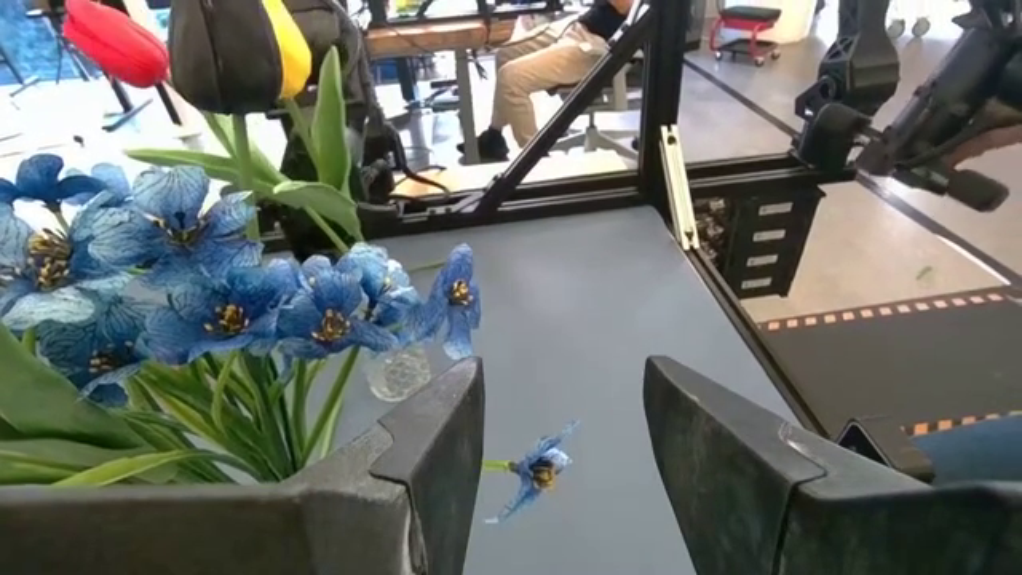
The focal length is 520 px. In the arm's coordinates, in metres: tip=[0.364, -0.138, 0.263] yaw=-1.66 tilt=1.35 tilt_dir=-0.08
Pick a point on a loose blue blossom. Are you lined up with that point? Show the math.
Loose blue blossom: at (543, 471)
Going straight down, the gripper lands at: (563, 475)
Offset right in the picture: about -0.005 m
Offset up in the picture: about 0.002 m
Picture right, in the arm's axes = (cos(yaw), sin(yaw)) = (cos(-1.66), sin(-1.66)) = (-0.089, -0.996)
Picture up, in the arm's axes = (-sin(yaw), cos(yaw)) = (0.996, -0.089)
Move = offset right * picture right + offset up * picture up = -0.005 * (-0.089, -0.996) + 0.002 * (0.996, -0.089) = (0.002, 0.005) m
New position = tip + move = (0.364, -0.138) + (0.002, 0.005) = (0.366, -0.133) m
Length of the move = sqrt(0.002^2 + 0.005^2) = 0.005 m
Lined up (within 0.02 m)? 0.005 < 0.02, so yes
